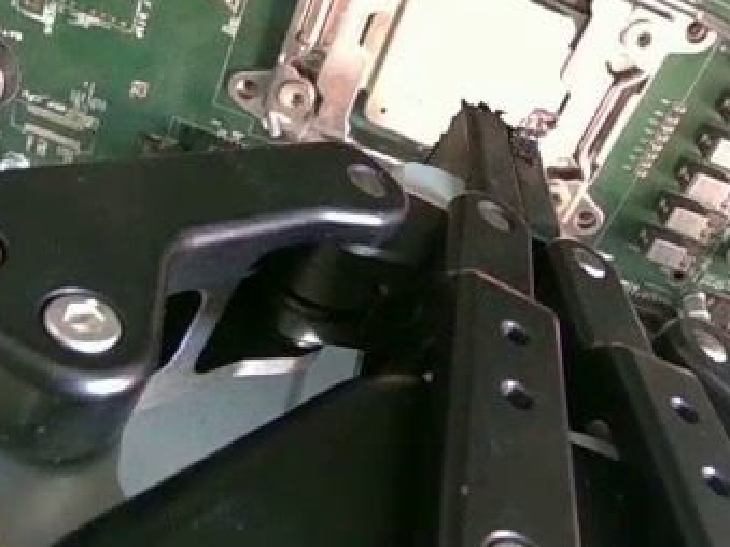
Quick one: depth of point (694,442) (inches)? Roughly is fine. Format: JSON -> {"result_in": 3}
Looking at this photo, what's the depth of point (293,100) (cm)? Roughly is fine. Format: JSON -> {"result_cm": 21}
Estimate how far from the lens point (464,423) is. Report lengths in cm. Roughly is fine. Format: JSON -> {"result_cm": 8}
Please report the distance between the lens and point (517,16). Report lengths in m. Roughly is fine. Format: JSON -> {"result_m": 0.19}
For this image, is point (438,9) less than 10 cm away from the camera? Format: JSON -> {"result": false}
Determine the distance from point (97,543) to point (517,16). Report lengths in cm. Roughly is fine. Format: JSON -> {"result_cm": 15}
